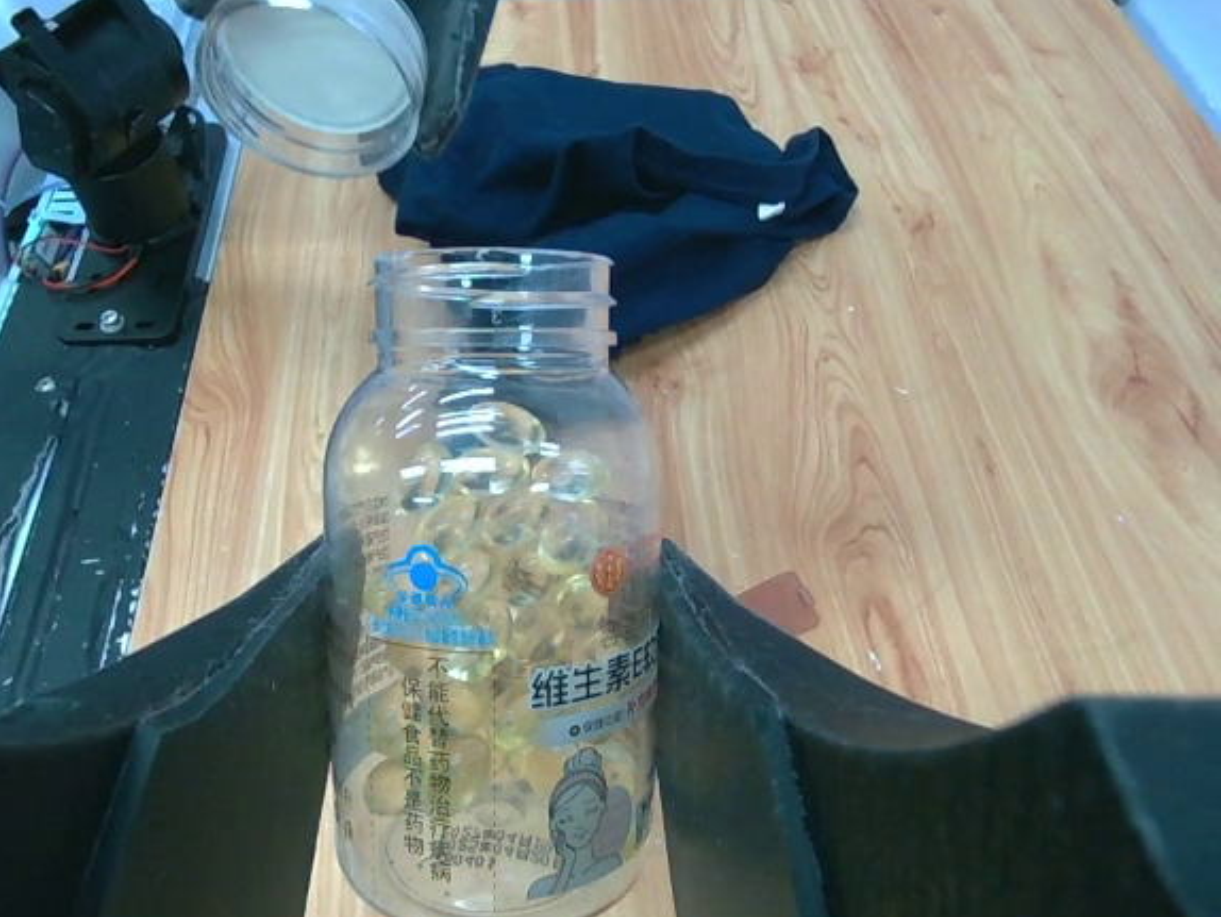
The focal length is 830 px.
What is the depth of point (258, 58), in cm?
14.1
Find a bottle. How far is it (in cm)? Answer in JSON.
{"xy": [490, 488], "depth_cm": 10.1}
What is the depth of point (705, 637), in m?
0.097
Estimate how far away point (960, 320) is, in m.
0.500
